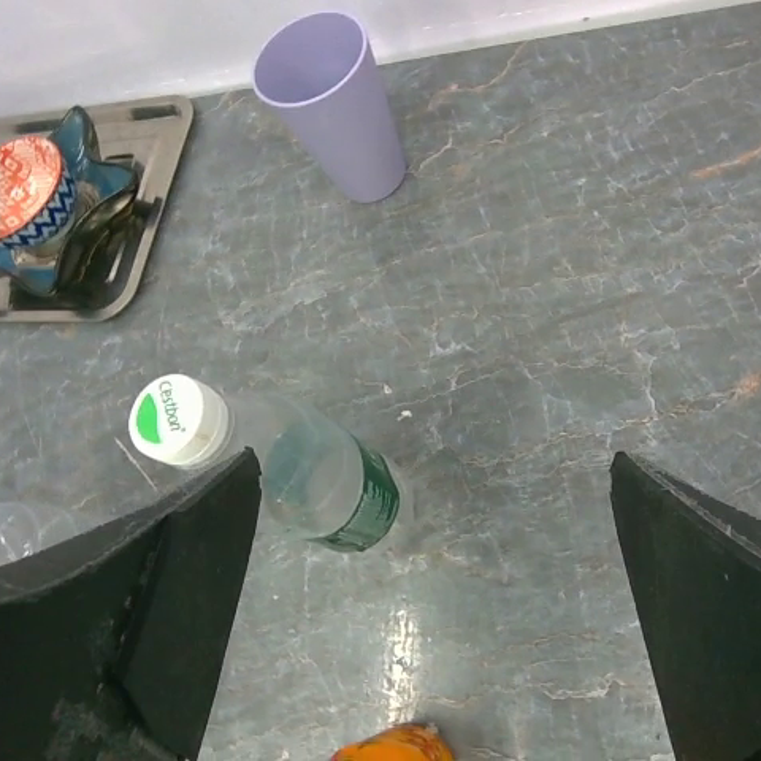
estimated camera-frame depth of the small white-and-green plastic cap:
8.7 inches.
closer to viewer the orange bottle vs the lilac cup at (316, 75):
The orange bottle.
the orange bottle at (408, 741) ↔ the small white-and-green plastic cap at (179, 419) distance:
8.5 inches.
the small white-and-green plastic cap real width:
1.5 inches.
